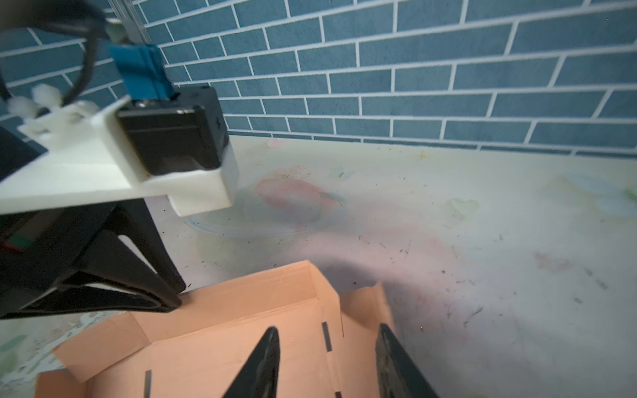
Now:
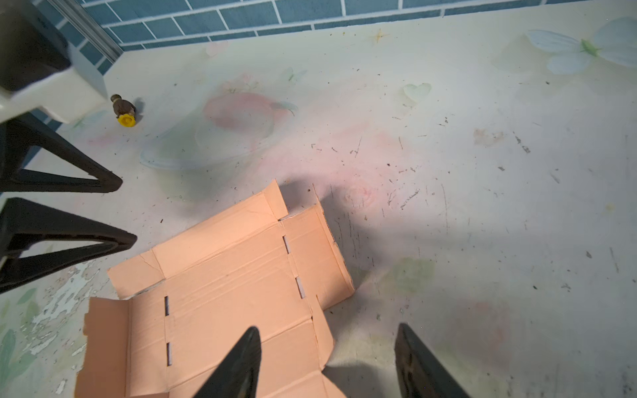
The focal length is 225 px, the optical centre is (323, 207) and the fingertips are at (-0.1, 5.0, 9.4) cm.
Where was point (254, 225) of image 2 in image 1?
[287, 300]
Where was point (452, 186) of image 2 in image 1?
[522, 310]
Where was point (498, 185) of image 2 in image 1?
[576, 318]
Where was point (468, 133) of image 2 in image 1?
[528, 255]
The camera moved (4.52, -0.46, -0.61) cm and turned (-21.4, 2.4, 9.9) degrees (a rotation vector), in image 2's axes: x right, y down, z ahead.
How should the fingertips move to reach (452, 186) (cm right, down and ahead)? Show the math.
In image 1: (522, 310)
Lens distortion: small
Corrected for the turn = (522, 310) rotated by (21.4, -2.4, -9.9) degrees = (500, 188)
Disparity in x = 500 - 452 = 48 px
Pixels from centre = 500 - 323 = 177 px
Depth = (focal length * move right - pixels from centre * move ahead) / disparity = (225 * 4.52 - 177 * (-0.61)) / 48 = (1017 - (-107.97)) / 48 = 1124.97 / 48 = 23.4 cm
Right of the camera = (x - centre x) * depth / focal length = (452 - 323) * 23.4 / 225 = 13.4 cm
Down from the camera = (y - centre y) * depth / focal length = (186 - 207) * 23.4 / 225 = -2.2 cm
Offset = (right, down, depth) - fingertips = (13.4, -2.2, 23.4) - (-0.1, 5.0, 9.4) = (13.5, -7.2, 14.0) cm
Is that point where the fingertips would close? no
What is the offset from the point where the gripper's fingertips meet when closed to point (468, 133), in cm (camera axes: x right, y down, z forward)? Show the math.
In image 1: (528, 255)
Lens distortion: small
Corrected for the turn = (528, 255) rotated by (21.4, -2.4, -9.9) degrees = (513, 135)
Disparity in x = 513 - 468 = 45 px
Pixels from centre = 513 - 323 = 190 px
Depth = (focal length * move right - pixels from centre * move ahead) / disparity = (225 * 4.52 - 190 * (-0.61)) / 45 = (1017 - (-115.9)) / 45 = 1132.9 / 45 = 25.2 cm
Right of the camera ~ 16.1 cm
Down from the camera ~ -7.9 cm
Offset = (right, down, depth) - fingertips = (16.1, -7.9, 25.2) - (-0.1, 5.0, 9.4) = (16.2, -12.9, 15.8) cm
Is that point where the fingertips would close? no
